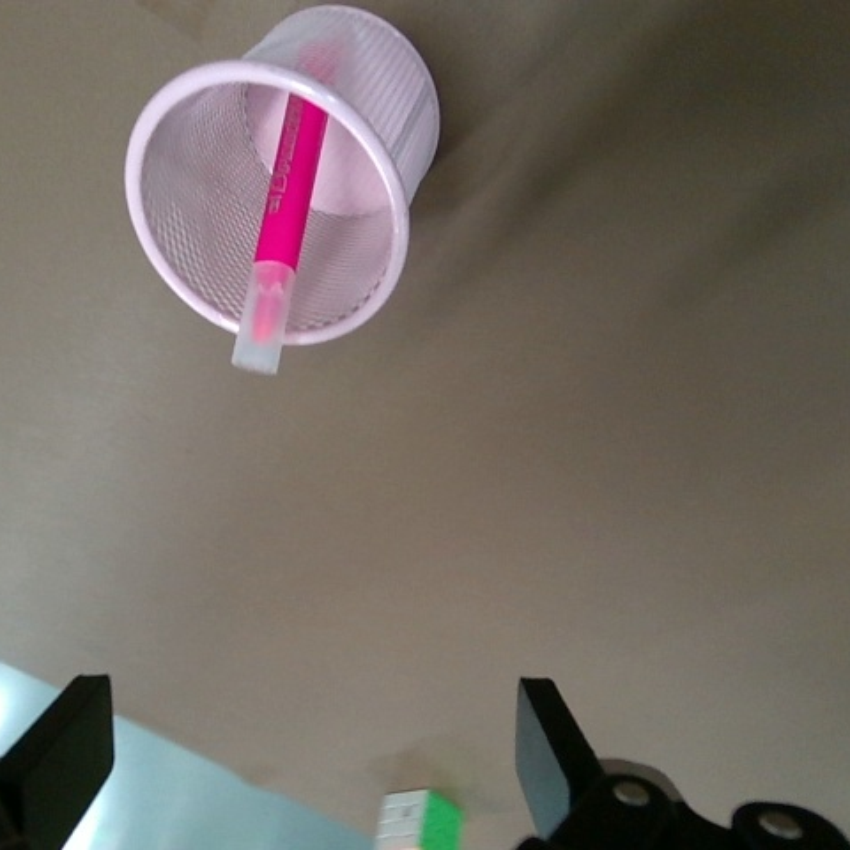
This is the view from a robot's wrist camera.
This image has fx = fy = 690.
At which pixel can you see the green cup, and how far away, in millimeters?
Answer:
Not found
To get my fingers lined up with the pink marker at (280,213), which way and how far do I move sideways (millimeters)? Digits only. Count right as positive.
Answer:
-14
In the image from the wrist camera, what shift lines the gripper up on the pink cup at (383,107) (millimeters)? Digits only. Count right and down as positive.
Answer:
[+17, -153]
